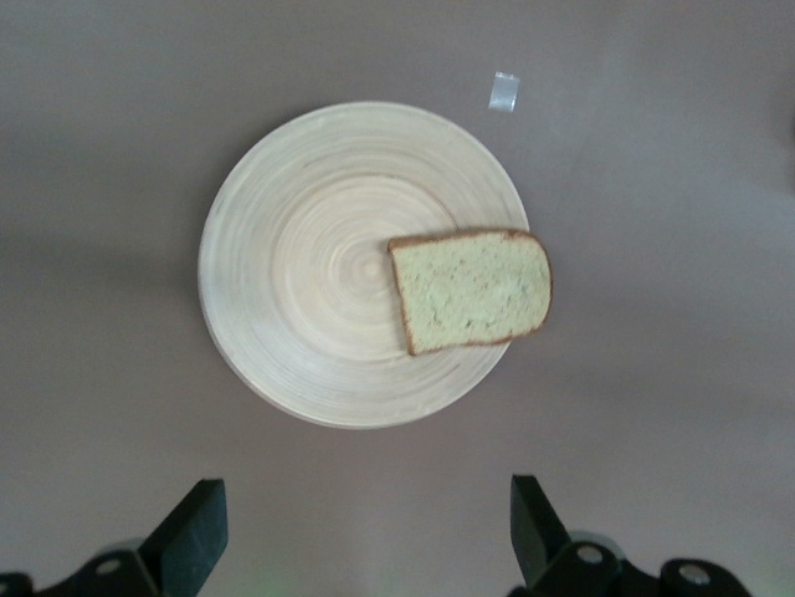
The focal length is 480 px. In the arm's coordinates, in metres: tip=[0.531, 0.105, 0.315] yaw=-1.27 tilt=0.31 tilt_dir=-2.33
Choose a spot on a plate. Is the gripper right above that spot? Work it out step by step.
Plate: at (302, 304)
Going straight down, the gripper lands at: (338, 255)
Error right in the picture ≈ -0.037 m
Error up in the picture ≈ -0.044 m
Picture right, in the arm's axes = (cos(yaw), sin(yaw)) = (cos(-1.27), sin(-1.27)) = (0.296, -0.955)
Picture up, in the arm's axes = (-sin(yaw), cos(yaw)) = (0.955, 0.296)
Move = error right × picture right + error up × picture up = -0.037 × (0.296, -0.955) + (-0.044) × (0.955, 0.296) = (-0.053, 0.022) m
New position = tip + move = (0.531, 0.105) + (-0.053, 0.022) = (0.478, 0.127) m
Length of the move = √((-0.053)² + 0.022²) = 0.057 m
Lined up (within 0.02 m)? 0.057 ≥ 0.02, so no
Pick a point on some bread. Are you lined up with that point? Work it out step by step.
Bread: at (473, 286)
Going straight down, the gripper lands at: (338, 255)
Error right in the picture ≈ 0.122 m
Error up in the picture ≈ -0.027 m
Picture right, in the arm's axes = (cos(yaw), sin(yaw)) = (cos(-1.27), sin(-1.27)) = (0.296, -0.955)
Picture up, in the arm's axes = (-sin(yaw), cos(yaw)) = (0.955, 0.296)
Move = error right × picture right + error up × picture up = 0.122 × (0.296, -0.955) + (-0.027) × (0.955, 0.296) = (0.010, -0.125) m
New position = tip + move = (0.531, 0.105) + (0.010, -0.125) = (0.541, -0.020) m
Length of the move = √(0.010² + (-0.125)²) = 0.125 m
Lined up (within 0.02 m)? 0.125 ≥ 0.02, so no
